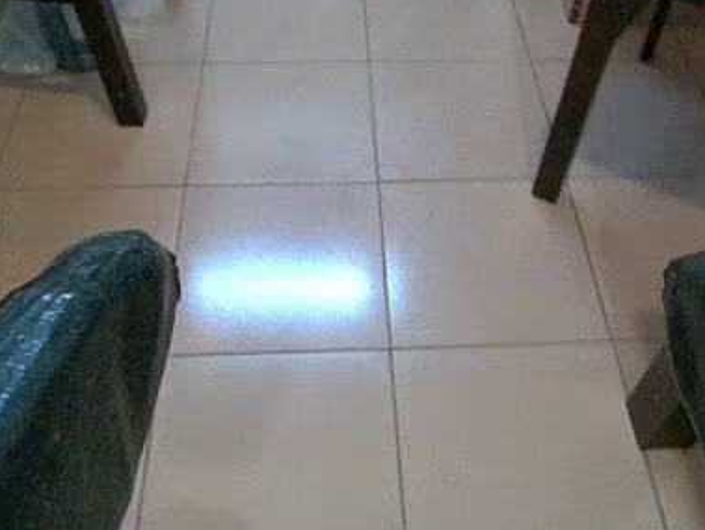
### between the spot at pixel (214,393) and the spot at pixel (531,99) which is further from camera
spot at pixel (531,99)

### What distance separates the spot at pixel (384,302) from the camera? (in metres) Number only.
0.948

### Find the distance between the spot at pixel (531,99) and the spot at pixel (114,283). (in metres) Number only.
1.151

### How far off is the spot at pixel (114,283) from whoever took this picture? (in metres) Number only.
0.081

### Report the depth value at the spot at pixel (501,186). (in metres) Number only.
1.054

